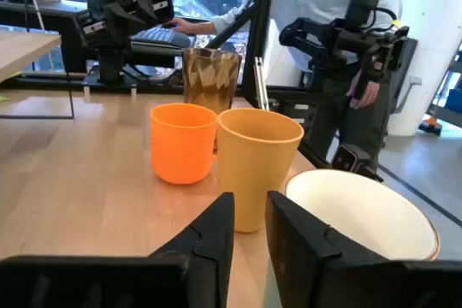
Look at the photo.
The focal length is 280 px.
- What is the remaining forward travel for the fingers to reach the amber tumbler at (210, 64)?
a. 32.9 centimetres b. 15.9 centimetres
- a
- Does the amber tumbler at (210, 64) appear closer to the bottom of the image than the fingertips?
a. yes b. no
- b
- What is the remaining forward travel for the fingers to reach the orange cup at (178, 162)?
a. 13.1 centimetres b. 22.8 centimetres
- b
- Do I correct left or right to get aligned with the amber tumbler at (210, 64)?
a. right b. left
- b
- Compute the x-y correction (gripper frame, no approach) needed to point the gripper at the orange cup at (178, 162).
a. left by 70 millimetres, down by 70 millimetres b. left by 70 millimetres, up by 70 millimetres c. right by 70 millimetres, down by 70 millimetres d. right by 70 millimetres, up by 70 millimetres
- a
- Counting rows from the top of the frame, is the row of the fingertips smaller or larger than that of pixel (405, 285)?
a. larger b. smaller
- b
